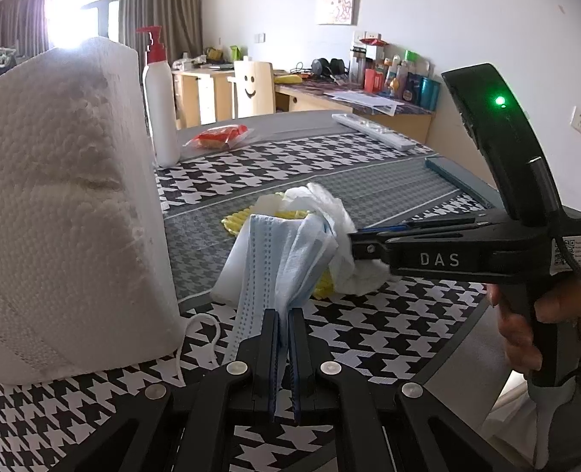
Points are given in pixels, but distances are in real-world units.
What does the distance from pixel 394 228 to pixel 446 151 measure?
112.2 cm

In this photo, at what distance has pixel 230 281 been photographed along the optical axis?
17.2 centimetres

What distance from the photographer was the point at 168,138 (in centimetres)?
30.2

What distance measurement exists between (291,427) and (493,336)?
6.77 inches

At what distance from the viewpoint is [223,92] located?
5.117 feet

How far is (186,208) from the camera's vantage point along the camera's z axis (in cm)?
25.3

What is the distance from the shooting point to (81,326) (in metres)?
0.091

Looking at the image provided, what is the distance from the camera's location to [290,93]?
2.962 ft

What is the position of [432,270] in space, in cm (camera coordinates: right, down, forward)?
(6.5, 1.5, 10.7)

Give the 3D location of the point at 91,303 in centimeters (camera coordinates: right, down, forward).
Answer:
(-8.6, 2.8, 8.8)

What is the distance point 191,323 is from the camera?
0.156m

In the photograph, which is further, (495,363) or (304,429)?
(495,363)

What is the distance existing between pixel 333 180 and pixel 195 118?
2.462 meters

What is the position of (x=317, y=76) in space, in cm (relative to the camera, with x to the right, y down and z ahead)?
(14.7, -85.2, 122.5)

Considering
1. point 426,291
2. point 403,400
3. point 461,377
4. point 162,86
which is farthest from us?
point 162,86

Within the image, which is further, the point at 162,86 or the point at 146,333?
the point at 162,86

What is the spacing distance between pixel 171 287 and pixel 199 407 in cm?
11.4

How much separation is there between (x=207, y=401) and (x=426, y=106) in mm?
1258

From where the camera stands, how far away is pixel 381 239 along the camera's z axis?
155 mm

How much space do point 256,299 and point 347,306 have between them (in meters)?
0.078

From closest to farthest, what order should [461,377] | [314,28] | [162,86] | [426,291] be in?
[461,377]
[426,291]
[162,86]
[314,28]

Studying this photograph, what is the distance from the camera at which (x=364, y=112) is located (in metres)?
0.697

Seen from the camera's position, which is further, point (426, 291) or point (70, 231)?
point (426, 291)
